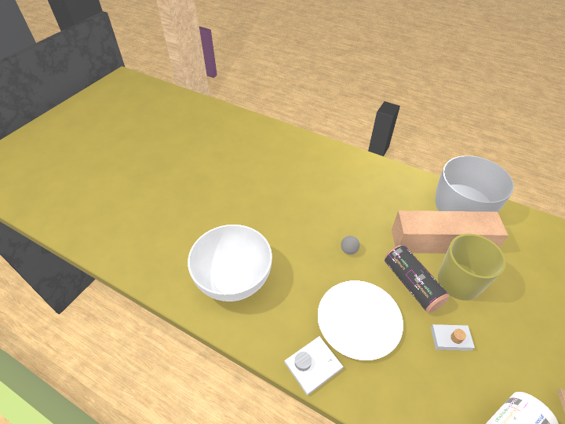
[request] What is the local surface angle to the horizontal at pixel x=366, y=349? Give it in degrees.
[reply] 1
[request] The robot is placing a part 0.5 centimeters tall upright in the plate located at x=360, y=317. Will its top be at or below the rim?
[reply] yes
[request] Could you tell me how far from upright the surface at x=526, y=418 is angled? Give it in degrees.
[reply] 78
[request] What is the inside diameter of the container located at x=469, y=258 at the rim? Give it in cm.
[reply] 9.1
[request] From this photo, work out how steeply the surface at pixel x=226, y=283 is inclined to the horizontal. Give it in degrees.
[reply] 0
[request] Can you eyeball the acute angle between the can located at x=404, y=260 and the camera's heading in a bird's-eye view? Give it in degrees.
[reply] 28
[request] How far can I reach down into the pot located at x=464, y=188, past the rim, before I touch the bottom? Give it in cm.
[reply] 8.5
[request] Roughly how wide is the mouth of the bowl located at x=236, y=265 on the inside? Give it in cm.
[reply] 15.2
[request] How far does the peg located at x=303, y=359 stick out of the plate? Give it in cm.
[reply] 1.3
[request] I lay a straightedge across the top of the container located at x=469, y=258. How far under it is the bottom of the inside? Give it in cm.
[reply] 8.9
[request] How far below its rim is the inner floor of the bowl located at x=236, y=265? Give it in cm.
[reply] 7.3
